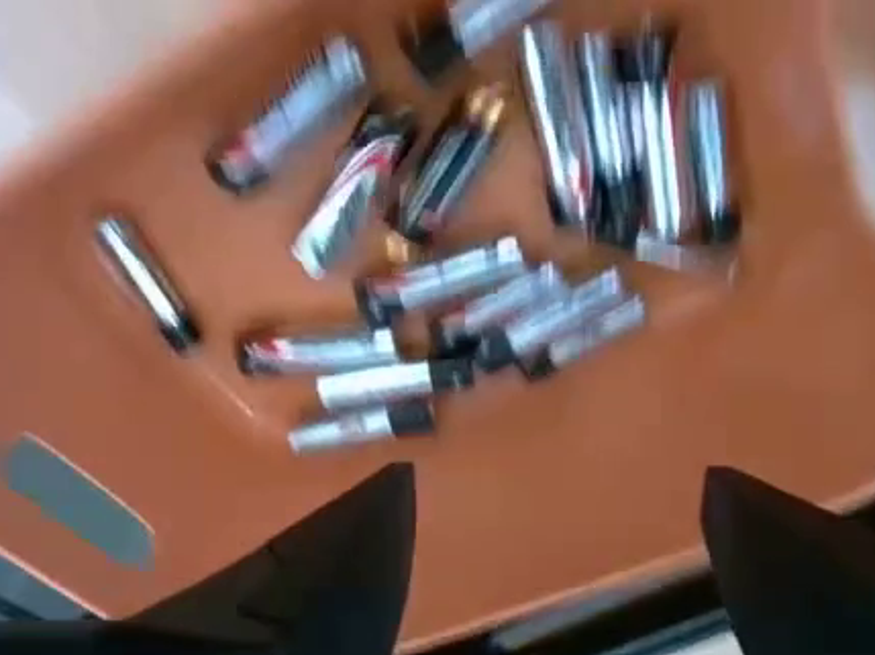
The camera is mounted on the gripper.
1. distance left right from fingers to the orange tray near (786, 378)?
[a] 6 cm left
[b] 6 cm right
[b] 6 cm right
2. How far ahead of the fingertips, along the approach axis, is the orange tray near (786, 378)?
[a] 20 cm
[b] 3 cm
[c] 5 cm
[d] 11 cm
[c] 5 cm
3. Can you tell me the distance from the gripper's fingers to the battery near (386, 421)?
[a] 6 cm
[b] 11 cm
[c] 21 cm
[b] 11 cm
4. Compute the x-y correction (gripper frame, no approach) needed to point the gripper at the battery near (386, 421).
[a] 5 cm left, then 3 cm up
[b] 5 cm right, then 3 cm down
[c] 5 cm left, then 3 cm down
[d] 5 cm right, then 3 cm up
[c] 5 cm left, then 3 cm down
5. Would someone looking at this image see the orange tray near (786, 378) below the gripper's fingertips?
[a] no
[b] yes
[a] no
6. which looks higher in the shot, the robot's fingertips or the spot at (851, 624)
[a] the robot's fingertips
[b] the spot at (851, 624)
[a] the robot's fingertips
